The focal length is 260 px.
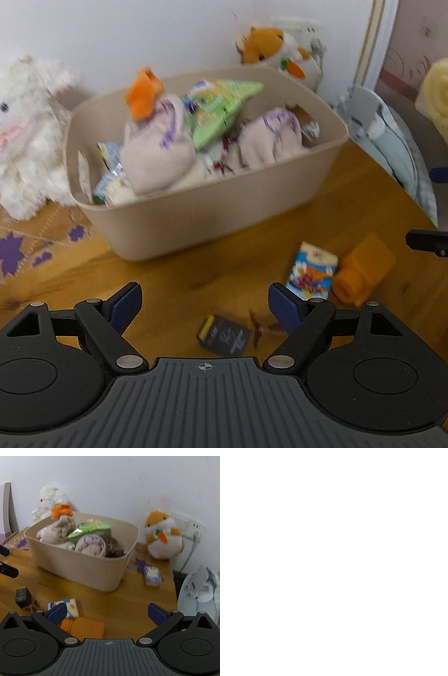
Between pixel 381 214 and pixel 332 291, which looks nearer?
pixel 332 291

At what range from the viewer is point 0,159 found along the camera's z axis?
0.712ft

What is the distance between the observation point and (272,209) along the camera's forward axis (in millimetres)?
318

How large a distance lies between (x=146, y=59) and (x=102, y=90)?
93mm

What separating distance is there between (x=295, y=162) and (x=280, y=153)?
0.032 m

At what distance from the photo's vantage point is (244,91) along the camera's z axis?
280 mm

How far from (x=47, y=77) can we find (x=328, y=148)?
32.4 centimetres

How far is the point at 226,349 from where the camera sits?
22.5cm

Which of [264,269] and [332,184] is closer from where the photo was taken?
[264,269]

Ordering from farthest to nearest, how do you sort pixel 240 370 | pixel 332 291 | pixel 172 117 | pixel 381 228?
pixel 381 228 → pixel 332 291 → pixel 172 117 → pixel 240 370

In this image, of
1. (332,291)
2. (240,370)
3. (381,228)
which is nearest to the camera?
(240,370)

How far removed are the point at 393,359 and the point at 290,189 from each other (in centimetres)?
24.5

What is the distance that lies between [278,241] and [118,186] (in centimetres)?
21.4

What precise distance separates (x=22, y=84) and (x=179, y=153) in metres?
0.208

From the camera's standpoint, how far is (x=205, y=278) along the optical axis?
299mm

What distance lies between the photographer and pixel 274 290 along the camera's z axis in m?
0.127

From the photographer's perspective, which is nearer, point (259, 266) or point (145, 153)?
point (145, 153)

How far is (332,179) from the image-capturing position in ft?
1.367

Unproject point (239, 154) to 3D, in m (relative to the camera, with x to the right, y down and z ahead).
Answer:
(0.018, -0.080, 0.286)

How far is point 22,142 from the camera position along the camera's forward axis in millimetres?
218

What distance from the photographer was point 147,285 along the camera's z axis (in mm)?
281

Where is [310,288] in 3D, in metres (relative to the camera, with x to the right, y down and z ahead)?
(0.095, 0.071, 0.266)

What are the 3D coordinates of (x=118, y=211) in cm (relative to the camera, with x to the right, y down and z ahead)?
(-8.4, -1.1, 19.3)
